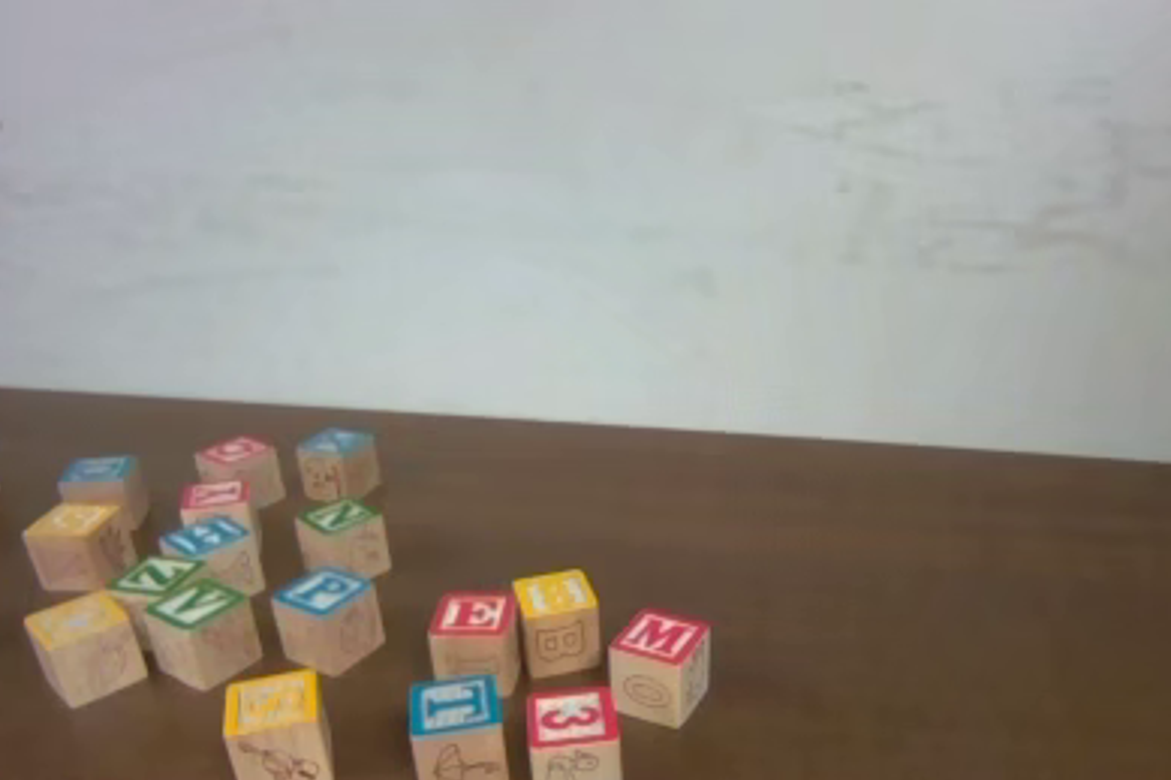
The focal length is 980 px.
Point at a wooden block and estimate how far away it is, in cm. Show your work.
Pixel: (79, 630)
Opposite edges: (69, 600), (104, 693)
Size in pixels = sqrt((104 - 69)**2 + (693 - 600)**2) = 99 px
Real size ~ 4.0 cm
Depth = focal length * real size / size in pixels = 980 * 4.0 / 99 = 39.6 cm
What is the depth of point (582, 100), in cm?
54.8
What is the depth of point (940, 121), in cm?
53.0
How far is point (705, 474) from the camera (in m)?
0.585
